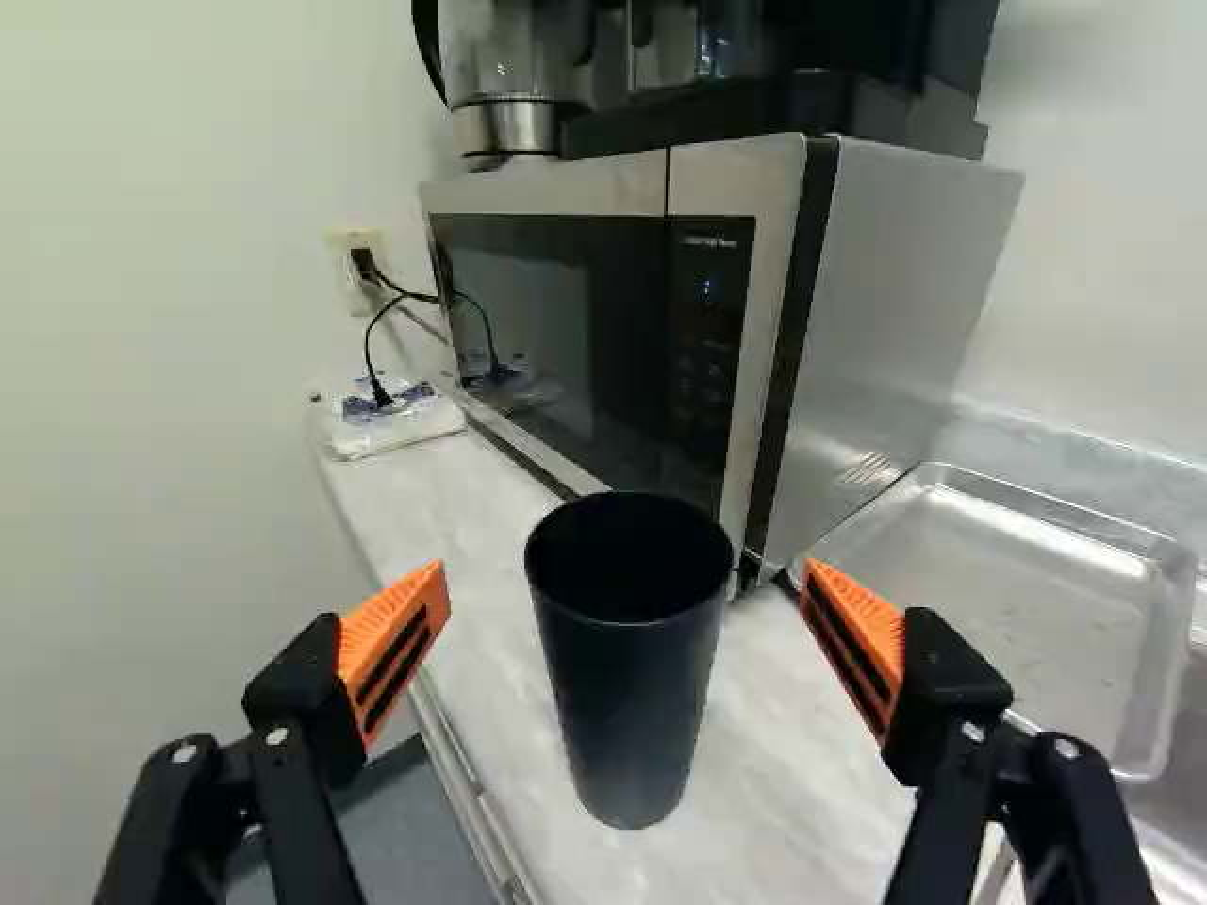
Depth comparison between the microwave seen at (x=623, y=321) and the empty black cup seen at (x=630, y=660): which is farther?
The microwave
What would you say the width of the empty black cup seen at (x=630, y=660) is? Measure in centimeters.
6.8 cm
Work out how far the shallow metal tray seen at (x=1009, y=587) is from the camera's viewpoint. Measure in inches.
15.5 in
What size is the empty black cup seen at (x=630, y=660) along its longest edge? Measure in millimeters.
178 mm
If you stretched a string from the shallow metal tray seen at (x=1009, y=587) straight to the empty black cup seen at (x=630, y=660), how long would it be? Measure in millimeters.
416 mm
